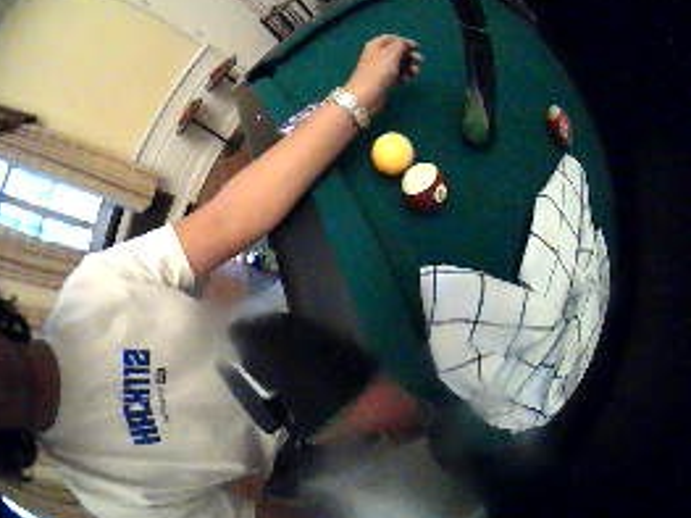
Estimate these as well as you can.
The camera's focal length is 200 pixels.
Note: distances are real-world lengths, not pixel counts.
spatial distance the spot at column 151, row 127 to the spot at column 164, row 277	2.056 m
lens-to-spot at column 450, row 277 distance	0.232 m
closer to camera (the spot at column 164, row 277 vs the spot at column 95, row 148)	the spot at column 164, row 277
viewer distance to the spot at column 416, row 161	0.287 m
the spot at column 140, row 98 depth (from camera)	0.830 m
